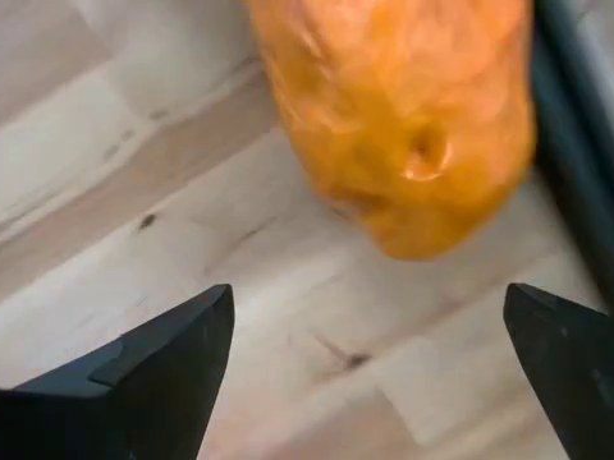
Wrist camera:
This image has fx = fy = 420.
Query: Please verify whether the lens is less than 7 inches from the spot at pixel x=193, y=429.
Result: yes
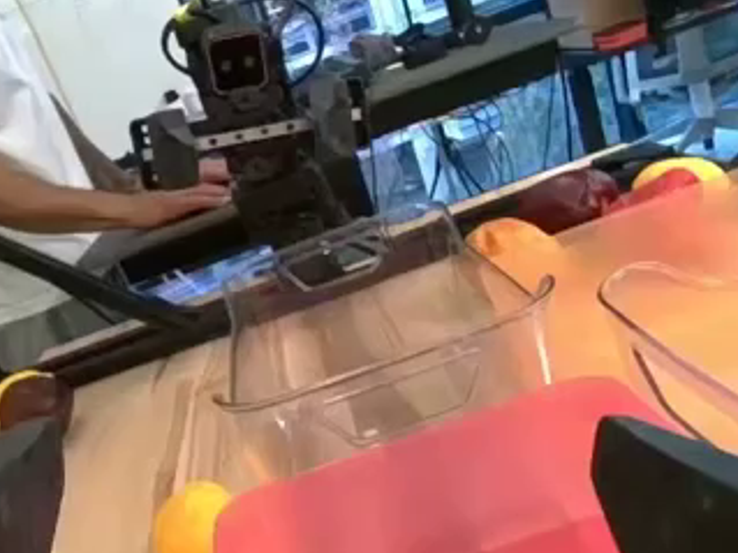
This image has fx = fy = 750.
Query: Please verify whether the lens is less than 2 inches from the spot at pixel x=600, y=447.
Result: no
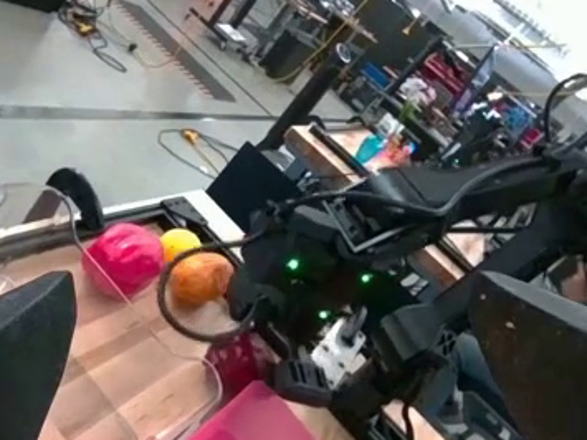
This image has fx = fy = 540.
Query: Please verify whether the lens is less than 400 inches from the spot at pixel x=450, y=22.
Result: yes
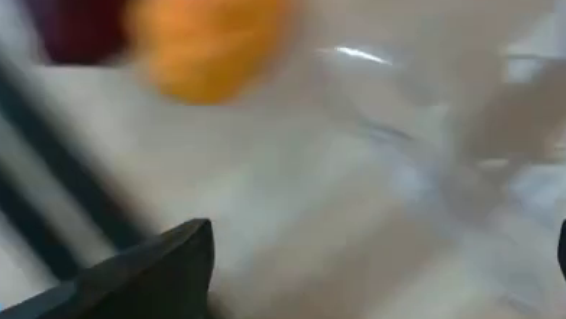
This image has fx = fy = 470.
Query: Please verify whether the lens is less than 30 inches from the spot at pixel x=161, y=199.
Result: yes
